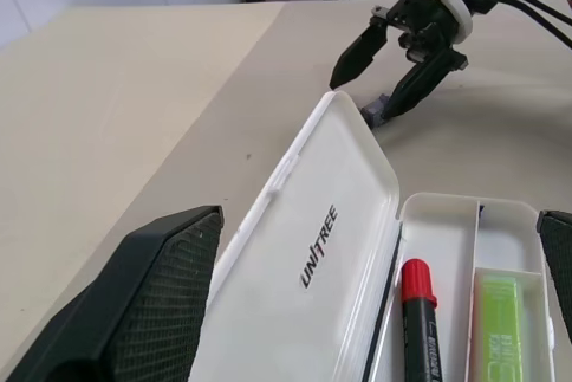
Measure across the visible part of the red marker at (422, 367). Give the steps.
Physical size ≈ 1.7 cm
Endpoints: (405, 368), (441, 367)
Size in pixels = √((441 − 405)² + (368 − 367)²) = 36 px
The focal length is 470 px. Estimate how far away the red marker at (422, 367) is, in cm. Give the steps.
Distance from the camera = focal length × physical size ÷ size in pixels = 470 × 1.7 ÷ 36 = 22.2 cm
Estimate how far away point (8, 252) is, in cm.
33.3
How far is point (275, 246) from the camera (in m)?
0.195
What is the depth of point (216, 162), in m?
0.403
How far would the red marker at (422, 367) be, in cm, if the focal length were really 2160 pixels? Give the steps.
Distance from the camera = focal length × physical size ÷ size in pixels = 2160 × 1.7 ÷ 36 = 102.0 cm
